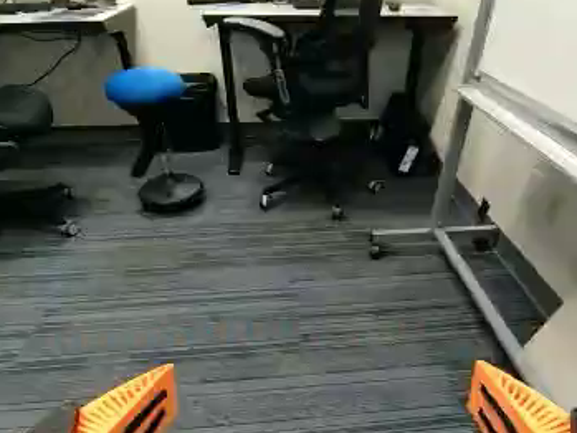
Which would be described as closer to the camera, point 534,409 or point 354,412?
point 534,409

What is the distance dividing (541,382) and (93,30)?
7.474 feet

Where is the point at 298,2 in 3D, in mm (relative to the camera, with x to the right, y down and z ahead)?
(59, -1080, 2246)

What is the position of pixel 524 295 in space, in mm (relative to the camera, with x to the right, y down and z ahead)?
(907, 297, 1428)

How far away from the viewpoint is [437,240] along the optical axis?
1638 millimetres

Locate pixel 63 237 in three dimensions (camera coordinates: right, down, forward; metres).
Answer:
(-1.008, 0.103, 1.845)

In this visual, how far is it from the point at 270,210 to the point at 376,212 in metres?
0.530

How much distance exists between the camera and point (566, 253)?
4.084 feet

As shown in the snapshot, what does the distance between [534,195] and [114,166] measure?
7.262ft

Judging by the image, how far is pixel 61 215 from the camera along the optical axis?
6.559 ft

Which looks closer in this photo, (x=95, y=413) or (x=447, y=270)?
(x=95, y=413)

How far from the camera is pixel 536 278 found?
1.388m

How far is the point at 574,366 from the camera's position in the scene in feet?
3.139

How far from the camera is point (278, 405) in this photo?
3.503ft

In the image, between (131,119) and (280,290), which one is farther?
(131,119)

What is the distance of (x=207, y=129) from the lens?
8.615 feet

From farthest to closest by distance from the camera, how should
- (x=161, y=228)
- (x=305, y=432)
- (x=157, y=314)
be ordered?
(x=161, y=228), (x=157, y=314), (x=305, y=432)

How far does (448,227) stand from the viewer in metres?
1.652

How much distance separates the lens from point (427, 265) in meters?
1.607

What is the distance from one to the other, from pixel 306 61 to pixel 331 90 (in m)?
0.155

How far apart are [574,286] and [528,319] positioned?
0.199 meters

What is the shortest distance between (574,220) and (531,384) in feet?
1.823

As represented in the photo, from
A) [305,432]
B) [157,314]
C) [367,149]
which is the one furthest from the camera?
[367,149]
